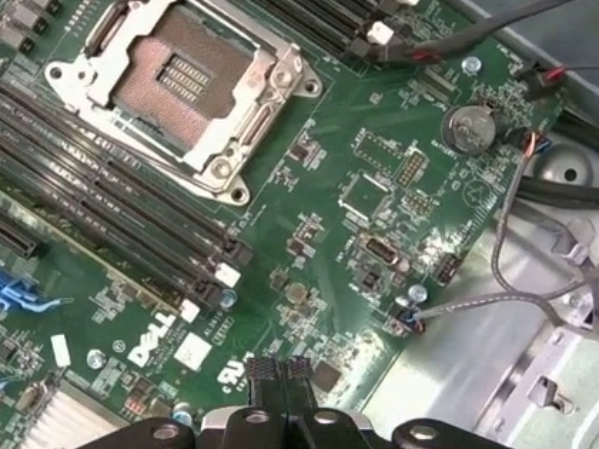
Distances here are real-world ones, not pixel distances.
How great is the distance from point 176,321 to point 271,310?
0.04 metres

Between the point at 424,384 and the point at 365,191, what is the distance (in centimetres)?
9.5

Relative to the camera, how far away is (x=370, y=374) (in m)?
0.25

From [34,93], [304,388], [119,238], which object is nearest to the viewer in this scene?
[304,388]

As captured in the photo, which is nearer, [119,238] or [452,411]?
[119,238]

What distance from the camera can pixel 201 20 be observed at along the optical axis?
23.3 centimetres

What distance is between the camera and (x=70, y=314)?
0.23 m

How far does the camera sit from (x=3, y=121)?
0.23m

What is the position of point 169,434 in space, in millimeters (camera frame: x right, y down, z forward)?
(-23, 38, 100)

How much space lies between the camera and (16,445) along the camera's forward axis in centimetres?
23.4

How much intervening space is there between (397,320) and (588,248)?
10.8 centimetres

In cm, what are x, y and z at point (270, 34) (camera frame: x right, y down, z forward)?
(-1.3, -8.1, 23.7)

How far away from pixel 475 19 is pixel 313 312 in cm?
14.5

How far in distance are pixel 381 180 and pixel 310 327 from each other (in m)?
0.07

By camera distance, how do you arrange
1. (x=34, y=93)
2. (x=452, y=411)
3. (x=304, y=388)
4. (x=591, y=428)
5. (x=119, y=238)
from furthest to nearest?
(x=452, y=411)
(x=119, y=238)
(x=34, y=93)
(x=591, y=428)
(x=304, y=388)

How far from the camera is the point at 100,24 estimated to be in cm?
22.5

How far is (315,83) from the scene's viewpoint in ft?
0.80

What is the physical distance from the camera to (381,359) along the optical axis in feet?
0.82

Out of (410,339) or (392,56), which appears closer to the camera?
(392,56)

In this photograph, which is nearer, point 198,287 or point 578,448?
point 578,448

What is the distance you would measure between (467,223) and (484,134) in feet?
0.13

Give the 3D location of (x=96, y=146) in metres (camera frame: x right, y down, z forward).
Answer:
(-0.086, -0.033, 0.231)

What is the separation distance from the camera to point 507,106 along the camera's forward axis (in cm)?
25.3
